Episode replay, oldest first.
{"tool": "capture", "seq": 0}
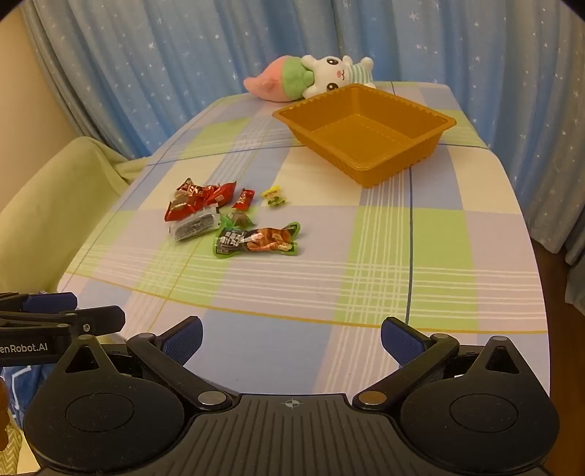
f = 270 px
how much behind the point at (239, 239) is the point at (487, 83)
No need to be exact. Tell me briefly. by 26 cm
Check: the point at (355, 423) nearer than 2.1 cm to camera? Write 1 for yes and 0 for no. 0
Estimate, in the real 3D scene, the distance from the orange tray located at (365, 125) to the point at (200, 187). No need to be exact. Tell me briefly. Looks like 34 cm.
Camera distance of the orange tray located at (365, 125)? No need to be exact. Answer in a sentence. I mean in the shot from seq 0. That's 50 cm.
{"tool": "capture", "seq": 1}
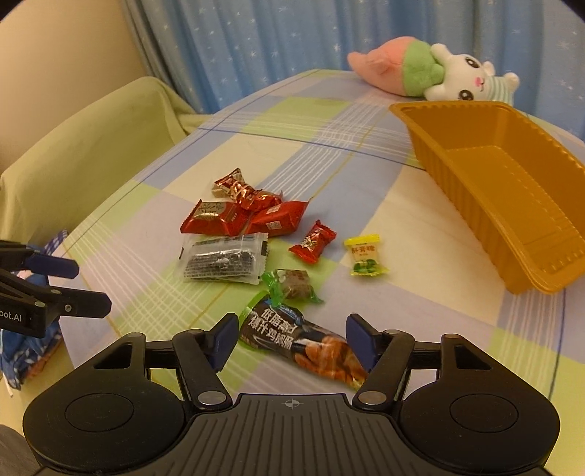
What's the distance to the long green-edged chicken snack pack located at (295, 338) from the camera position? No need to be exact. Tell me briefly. Around 17 cm.
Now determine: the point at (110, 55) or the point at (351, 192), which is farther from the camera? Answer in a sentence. The point at (110, 55) lies farther out.
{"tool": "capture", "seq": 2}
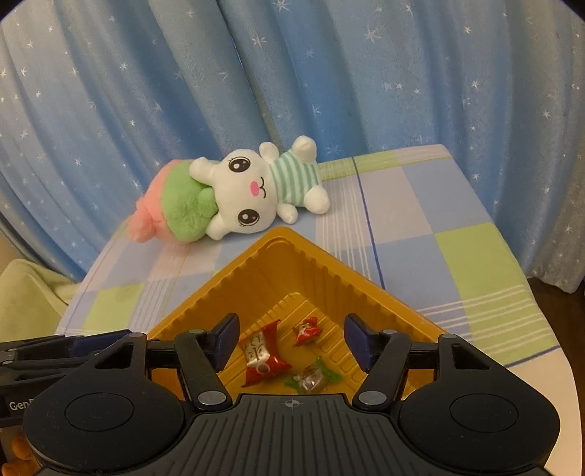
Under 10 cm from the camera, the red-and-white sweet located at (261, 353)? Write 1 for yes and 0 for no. 0
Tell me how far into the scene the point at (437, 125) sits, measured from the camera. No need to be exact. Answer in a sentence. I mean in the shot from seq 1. The camera is 29 cm from the point at (437, 125).
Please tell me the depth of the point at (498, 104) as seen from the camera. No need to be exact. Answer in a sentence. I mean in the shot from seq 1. The point at (498, 104) sits about 27 cm away.
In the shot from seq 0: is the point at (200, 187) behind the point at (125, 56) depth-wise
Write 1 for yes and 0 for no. 0
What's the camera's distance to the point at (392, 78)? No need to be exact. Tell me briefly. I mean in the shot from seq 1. 41 cm or so.
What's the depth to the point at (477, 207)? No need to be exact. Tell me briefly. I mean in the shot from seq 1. 18 cm.
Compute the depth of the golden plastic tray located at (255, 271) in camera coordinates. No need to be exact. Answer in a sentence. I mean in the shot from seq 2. The camera is 28 cm from the golden plastic tray located at (255, 271).
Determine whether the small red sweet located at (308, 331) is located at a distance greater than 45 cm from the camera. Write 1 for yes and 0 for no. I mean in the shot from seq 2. 0
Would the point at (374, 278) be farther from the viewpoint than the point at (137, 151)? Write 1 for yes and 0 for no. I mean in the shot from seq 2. 0
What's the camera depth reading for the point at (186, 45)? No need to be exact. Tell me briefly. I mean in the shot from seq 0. Around 76 cm.
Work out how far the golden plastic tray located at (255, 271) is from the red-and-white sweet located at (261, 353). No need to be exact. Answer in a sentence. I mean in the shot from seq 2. My estimate is 9 cm.
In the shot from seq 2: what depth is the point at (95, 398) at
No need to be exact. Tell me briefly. Looks like 5 cm.
